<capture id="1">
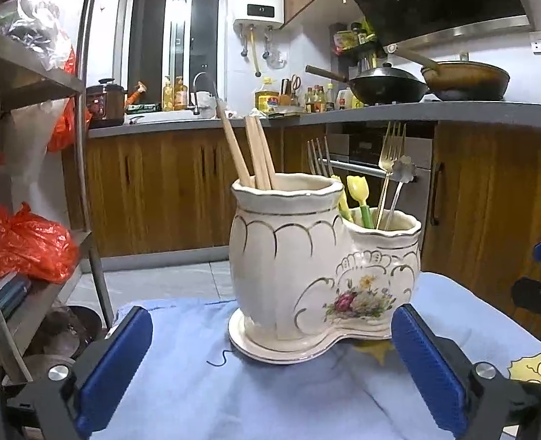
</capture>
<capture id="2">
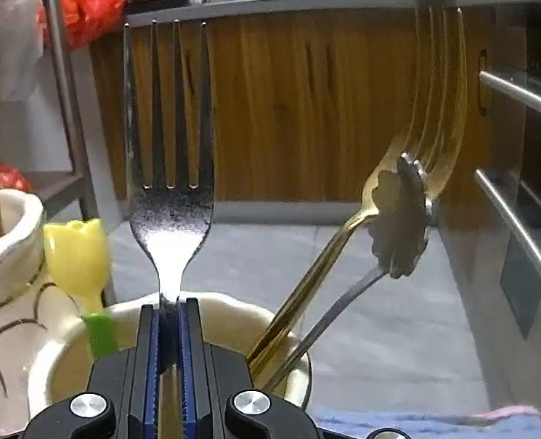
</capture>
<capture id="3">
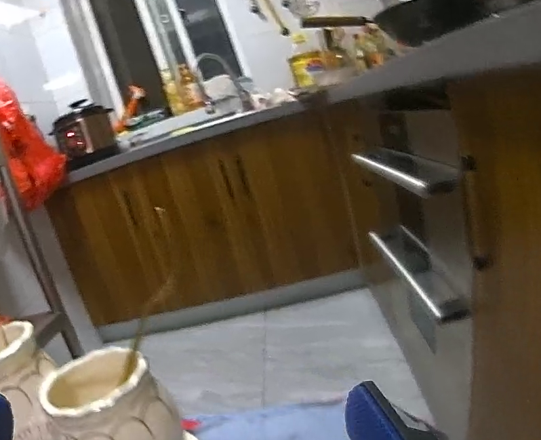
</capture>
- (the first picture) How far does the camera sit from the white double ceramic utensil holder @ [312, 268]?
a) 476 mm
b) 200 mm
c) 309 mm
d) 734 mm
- b) 200 mm
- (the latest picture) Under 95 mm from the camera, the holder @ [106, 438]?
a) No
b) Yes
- a) No
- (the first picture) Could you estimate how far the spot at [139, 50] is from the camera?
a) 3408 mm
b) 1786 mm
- b) 1786 mm
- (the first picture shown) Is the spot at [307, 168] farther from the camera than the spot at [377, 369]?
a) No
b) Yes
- b) Yes
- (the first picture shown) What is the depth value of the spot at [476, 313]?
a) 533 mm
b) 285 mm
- b) 285 mm
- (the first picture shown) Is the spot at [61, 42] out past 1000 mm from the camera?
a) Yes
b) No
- b) No
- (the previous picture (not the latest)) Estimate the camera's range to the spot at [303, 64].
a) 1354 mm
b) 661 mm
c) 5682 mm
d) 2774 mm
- a) 1354 mm
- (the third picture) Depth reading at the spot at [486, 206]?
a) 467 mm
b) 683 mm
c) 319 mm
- a) 467 mm
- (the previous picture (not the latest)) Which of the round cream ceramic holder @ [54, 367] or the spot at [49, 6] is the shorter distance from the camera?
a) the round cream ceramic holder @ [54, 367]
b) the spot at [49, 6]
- a) the round cream ceramic holder @ [54, 367]
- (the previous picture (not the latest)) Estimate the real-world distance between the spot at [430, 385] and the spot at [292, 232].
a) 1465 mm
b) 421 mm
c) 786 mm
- c) 786 mm
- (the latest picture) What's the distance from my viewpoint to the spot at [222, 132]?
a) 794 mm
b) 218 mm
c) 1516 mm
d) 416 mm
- c) 1516 mm
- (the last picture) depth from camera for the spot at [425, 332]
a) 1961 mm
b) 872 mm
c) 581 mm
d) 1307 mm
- b) 872 mm
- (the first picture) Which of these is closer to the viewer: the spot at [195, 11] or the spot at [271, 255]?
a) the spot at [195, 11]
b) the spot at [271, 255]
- b) the spot at [271, 255]
